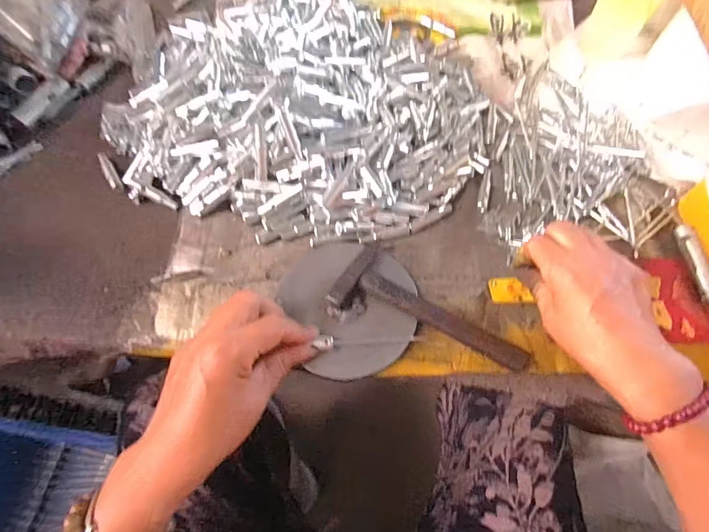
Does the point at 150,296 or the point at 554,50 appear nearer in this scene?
the point at 150,296

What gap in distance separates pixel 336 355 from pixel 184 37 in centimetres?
44.3

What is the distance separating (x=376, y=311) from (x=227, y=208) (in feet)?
0.62

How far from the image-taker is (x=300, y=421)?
876 mm

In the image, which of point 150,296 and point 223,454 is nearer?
point 223,454

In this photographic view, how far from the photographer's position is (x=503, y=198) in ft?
1.44

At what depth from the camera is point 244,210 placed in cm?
43.2

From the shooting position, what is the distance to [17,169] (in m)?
0.47

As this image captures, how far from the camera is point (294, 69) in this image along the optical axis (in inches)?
17.37

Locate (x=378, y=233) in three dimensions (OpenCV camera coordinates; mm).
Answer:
(24, -32, 411)

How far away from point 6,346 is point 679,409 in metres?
0.53

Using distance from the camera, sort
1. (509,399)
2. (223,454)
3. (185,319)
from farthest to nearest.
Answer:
1. (509,399)
2. (185,319)
3. (223,454)

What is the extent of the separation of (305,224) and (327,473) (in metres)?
0.63

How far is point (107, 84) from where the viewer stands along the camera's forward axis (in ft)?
1.73

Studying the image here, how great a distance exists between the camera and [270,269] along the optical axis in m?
0.40

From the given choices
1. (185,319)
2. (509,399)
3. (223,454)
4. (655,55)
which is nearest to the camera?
(223,454)

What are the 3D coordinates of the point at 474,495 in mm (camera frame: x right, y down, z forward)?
(127, 241, 432)

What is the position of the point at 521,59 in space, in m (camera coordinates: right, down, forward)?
(0.219, -0.270, 0.533)

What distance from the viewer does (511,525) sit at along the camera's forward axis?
40.8 centimetres

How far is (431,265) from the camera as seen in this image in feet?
1.32

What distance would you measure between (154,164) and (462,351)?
0.36 m

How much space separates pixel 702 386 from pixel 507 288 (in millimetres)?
161
